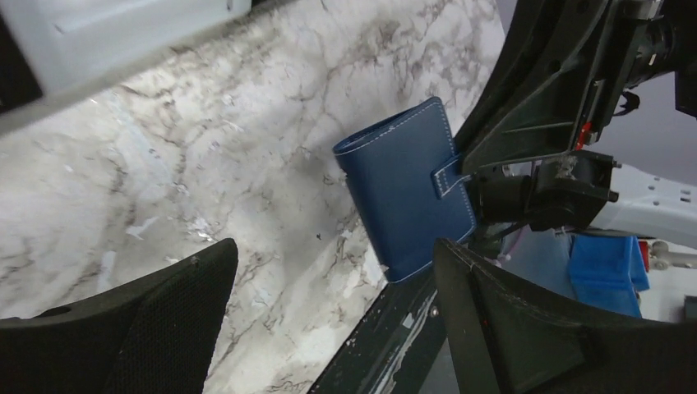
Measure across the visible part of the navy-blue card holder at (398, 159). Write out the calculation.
True span ≈ 7.0 cm
Edges: (359, 213), (457, 172)
Span in pixels = √((457 − 359)² + (213 − 172)²) = 106 px
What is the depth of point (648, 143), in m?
0.61
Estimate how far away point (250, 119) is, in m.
0.25
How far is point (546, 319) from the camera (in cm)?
6.6
